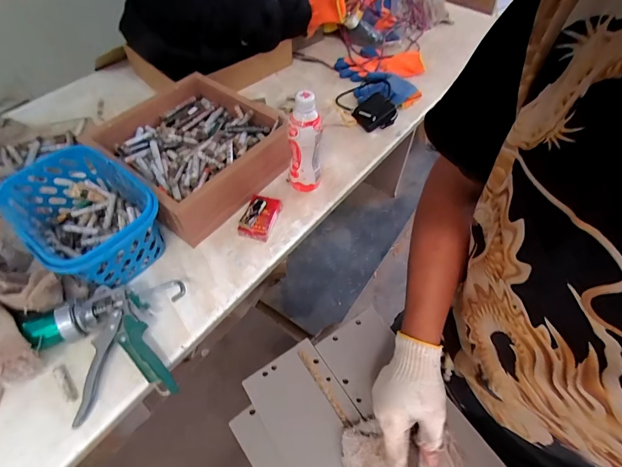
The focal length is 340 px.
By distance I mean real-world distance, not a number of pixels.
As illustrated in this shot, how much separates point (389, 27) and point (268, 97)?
43.1cm

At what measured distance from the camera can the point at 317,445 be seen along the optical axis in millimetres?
466

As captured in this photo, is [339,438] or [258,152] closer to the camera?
[339,438]

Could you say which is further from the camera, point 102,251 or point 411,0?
point 411,0

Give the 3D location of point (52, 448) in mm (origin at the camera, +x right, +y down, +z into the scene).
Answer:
(-337, 280, 446)

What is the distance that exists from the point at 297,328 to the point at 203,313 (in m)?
0.814

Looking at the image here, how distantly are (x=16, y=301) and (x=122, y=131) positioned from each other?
1.242 feet

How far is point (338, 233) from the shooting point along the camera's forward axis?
1523mm

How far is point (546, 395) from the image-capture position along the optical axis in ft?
1.034

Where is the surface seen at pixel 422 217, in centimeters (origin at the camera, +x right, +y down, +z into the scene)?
(14.7, -2.1, 45.1)

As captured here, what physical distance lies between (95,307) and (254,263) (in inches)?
9.85

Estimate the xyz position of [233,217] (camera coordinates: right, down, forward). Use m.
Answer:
(-0.149, -0.031, 0.661)

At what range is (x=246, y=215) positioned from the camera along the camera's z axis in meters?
0.633

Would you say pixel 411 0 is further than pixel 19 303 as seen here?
Yes

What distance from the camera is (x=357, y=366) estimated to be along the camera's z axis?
1.734ft

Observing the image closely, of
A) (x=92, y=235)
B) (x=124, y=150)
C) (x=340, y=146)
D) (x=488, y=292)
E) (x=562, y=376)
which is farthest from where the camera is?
(x=340, y=146)

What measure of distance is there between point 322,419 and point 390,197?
131.8cm

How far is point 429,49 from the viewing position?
101.3cm

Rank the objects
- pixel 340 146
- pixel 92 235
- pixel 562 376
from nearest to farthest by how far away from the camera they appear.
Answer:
pixel 562 376 < pixel 92 235 < pixel 340 146

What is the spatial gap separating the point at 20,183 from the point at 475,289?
2.299 ft

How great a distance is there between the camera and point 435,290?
17.43 inches

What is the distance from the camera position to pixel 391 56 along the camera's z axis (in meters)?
0.986

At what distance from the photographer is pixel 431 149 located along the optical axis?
72.38 inches
